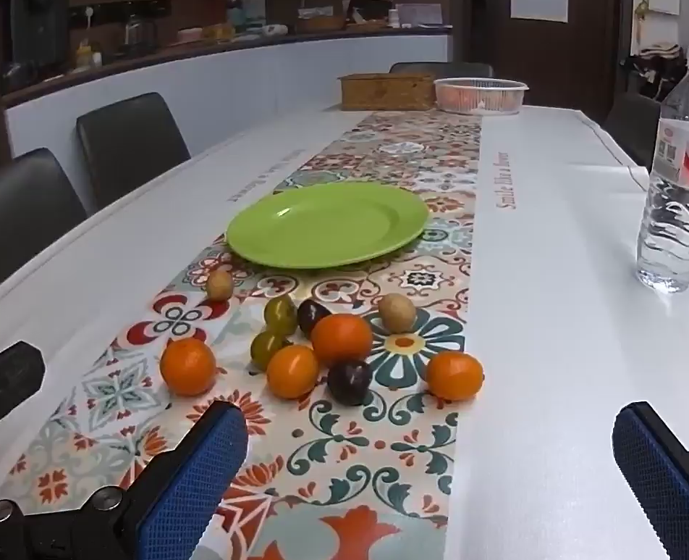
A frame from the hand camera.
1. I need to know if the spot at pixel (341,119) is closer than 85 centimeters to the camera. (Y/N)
N.
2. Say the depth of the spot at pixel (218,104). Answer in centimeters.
Roughly 169.8 centimeters.
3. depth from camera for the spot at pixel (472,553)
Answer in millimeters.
Roughly 175 millimeters.
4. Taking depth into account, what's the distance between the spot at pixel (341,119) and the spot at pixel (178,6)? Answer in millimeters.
Roughly 1520 millimeters.
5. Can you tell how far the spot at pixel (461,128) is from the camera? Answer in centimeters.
Roughly 91.6 centimeters.
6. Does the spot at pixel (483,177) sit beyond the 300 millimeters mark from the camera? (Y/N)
Y.
